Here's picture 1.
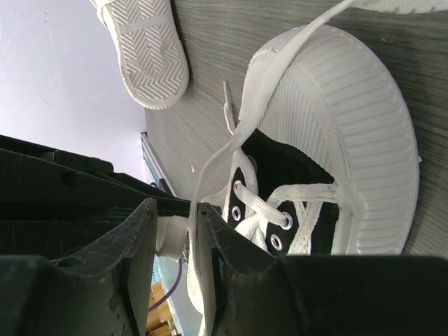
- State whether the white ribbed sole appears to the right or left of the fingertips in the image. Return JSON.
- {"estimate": "right"}
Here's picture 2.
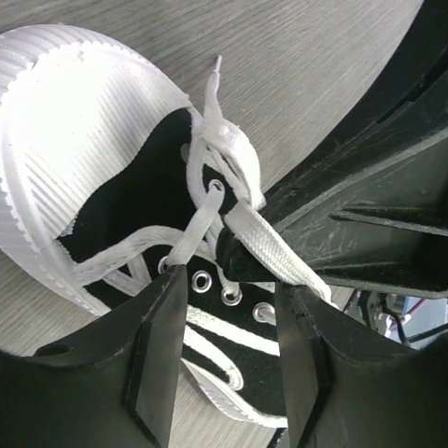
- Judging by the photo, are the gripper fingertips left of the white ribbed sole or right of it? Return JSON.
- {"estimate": "right"}
